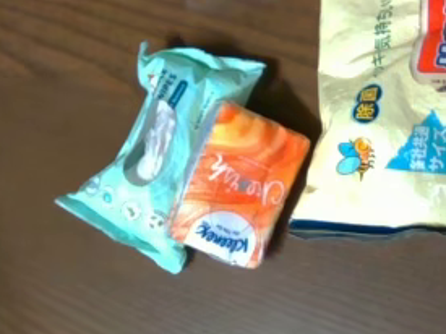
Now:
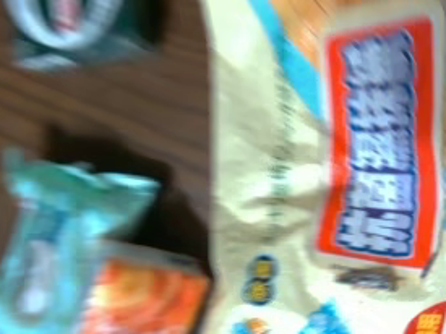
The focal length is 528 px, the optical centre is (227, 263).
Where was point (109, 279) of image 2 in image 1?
[224, 119]
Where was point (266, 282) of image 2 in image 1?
[372, 104]
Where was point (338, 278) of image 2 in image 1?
[440, 88]
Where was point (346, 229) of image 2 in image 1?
[445, 54]
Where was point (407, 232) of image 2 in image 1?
out of view
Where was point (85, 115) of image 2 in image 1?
[204, 27]
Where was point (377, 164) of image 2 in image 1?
out of view
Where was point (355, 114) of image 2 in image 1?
out of view
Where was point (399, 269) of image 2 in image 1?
out of view
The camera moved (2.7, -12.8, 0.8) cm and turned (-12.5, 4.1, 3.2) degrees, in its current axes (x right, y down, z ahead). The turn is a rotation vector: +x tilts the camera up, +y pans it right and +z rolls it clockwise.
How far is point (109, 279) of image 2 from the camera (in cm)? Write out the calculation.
Match in image 1: (224, 119)
Lens distortion: small
Without the rotation = (224, 119) rotated by (12.5, -4.1, -3.2) degrees = (172, -14)
Shift in y = -14 - 279 = -293 px
Pixels from centre = -14 - 263 = -277 px
Depth = (focal length · move down - pixels from centre · move ahead) / shift = (528 · (-12.8) - (-277) · 0.8) / (-293) = (-6758.4 - (-221.6)) / (-293) = -6536.8 / (-293) = 22.3 cm
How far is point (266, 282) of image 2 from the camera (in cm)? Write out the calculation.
Match in image 1: (372, 104)
Lens distortion: small
Without the rotation = (372, 104) rotated by (12.5, -4.1, -3.2) degrees = (331, -36)
Shift in y = -36 - 282 = -318 px
Pixels from centre = -36 - 263 = -299 px
Depth = (focal length · move down - pixels from centre · move ahead) / shift = (528 · (-12.8) - (-299) · 0.8) / (-318) = (-6758.4 - (-239.2)) / (-318) = -6519.2 / (-318) = 20.5 cm
